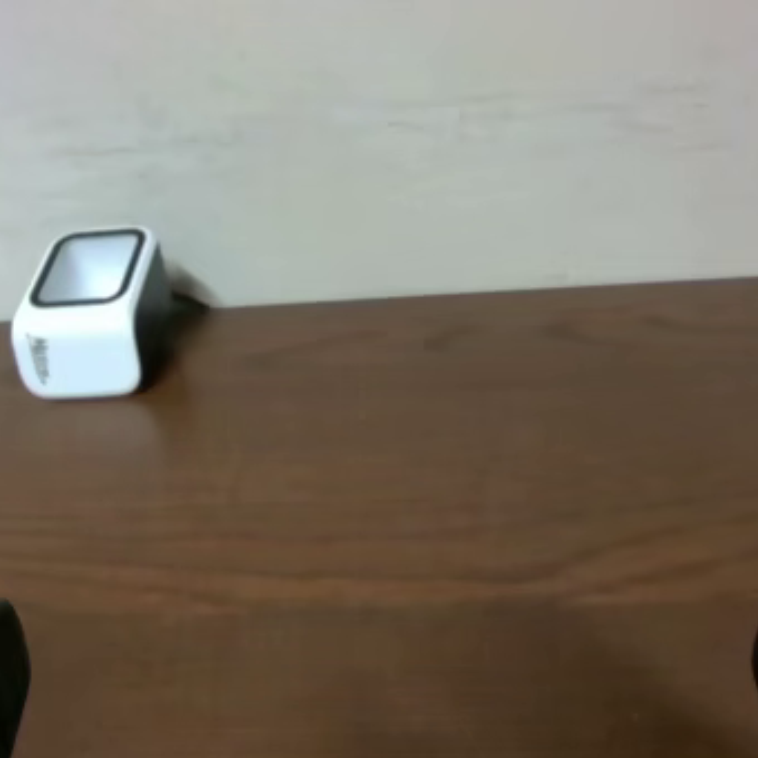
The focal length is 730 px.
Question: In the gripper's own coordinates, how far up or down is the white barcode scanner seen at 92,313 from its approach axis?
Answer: down 3.0 inches

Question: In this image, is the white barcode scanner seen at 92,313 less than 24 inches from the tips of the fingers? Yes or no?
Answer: yes

